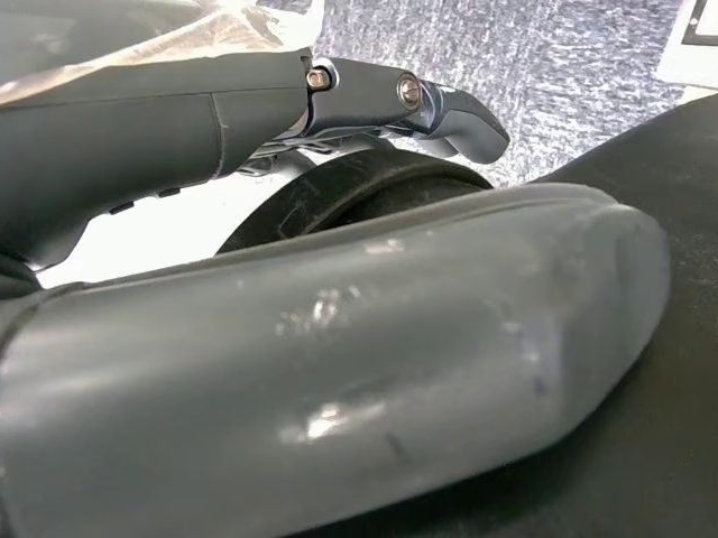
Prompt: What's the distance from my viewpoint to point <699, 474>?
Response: 46 mm

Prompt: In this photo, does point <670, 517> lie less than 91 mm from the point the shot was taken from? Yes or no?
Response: yes

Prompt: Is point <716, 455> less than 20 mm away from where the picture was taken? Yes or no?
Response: no

